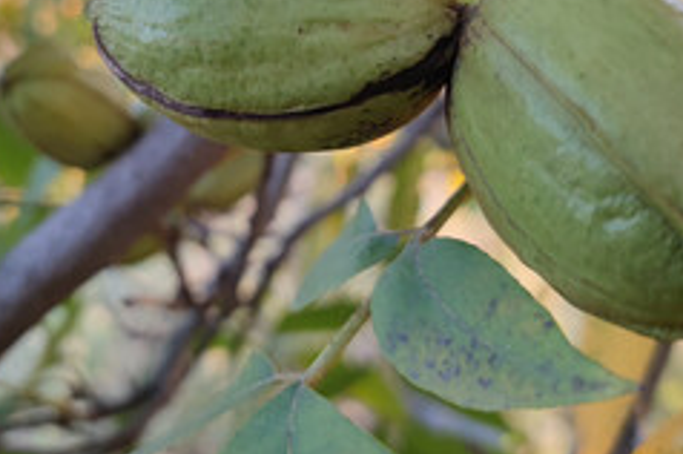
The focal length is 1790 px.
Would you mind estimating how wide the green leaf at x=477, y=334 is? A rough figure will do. Approximately 16 mm.
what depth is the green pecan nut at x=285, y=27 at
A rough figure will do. About 218 mm.
